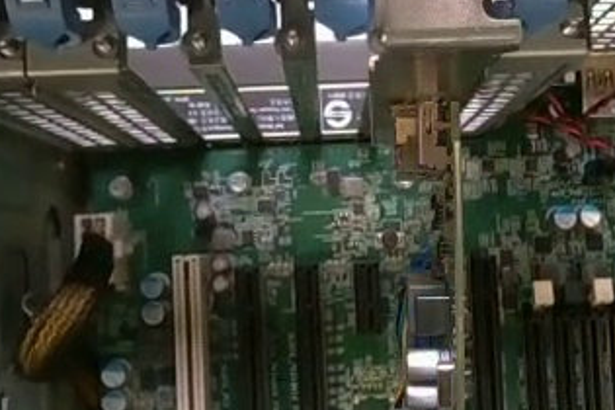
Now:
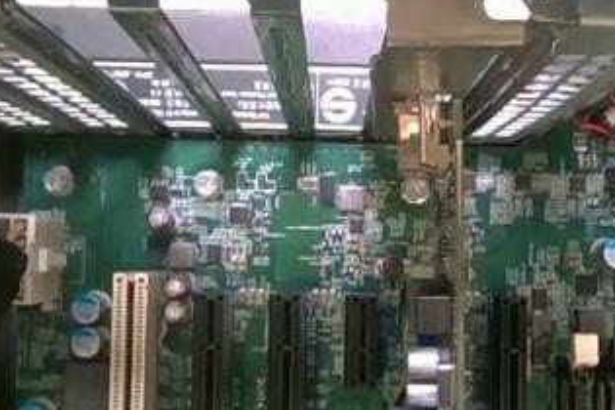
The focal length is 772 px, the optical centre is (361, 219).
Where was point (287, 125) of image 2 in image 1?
[300, 133]
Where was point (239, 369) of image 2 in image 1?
[274, 327]
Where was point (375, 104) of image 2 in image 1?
[373, 111]
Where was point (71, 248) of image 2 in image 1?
[135, 240]
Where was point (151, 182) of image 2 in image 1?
[194, 184]
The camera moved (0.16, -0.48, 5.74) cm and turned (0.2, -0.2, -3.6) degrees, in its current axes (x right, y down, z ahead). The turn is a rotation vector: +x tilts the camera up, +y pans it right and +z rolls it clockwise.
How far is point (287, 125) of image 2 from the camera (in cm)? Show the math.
In image 1: (300, 133)
Lens distortion: small
Corrected for the turn = (300, 133) rotated by (-0.2, 0.2, 3.6) degrees = (308, 132)
Disparity in x = 308 - 287 = 21 px
Pixels from centre = 308 - 361 = -53 px
Depth = (focal length × move right - pixels from centre × move ahead) / disparity = (772 × 0.16 - (-53) × 5.74) / 21 = (123.52 - (-304.22)) / 21 = 427.74 / 21 = 20.4 cm
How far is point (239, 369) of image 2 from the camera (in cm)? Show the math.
In image 1: (274, 327)
Lens distortion: small
Corrected for the turn = (274, 327) rotated by (-0.2, 0.2, 3.6) degrees = (270, 324)
Disparity in y = 324 - 369 = -45 px
Pixels from centre = 324 - 219 = 105 px
Depth = (focal length × move down - pixels from centre × move ahead) / disparity = (772 × (-0.48) - 105 × 5.74) / (-45) = (-370.56 - 602.7) / (-45) = -973.26 / (-45) = 21.6 cm
